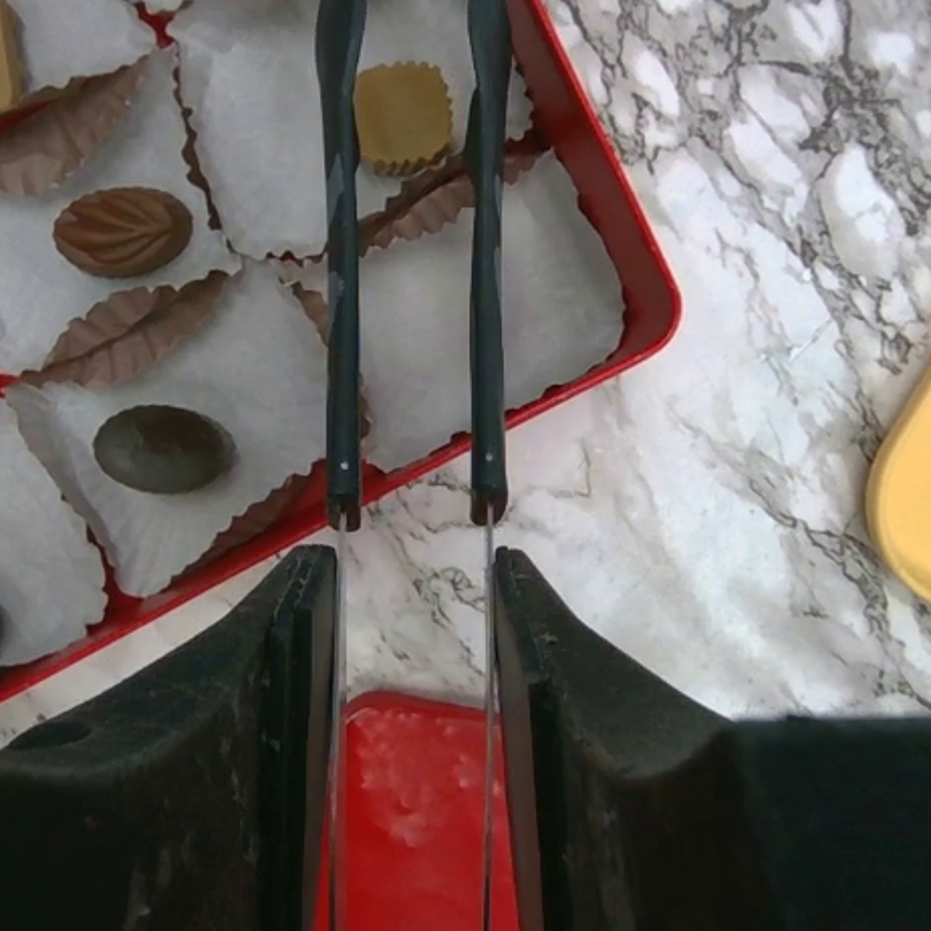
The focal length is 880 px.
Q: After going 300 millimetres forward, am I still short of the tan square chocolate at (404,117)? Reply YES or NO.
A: NO.
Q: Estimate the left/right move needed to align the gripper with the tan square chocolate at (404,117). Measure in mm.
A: left: 6
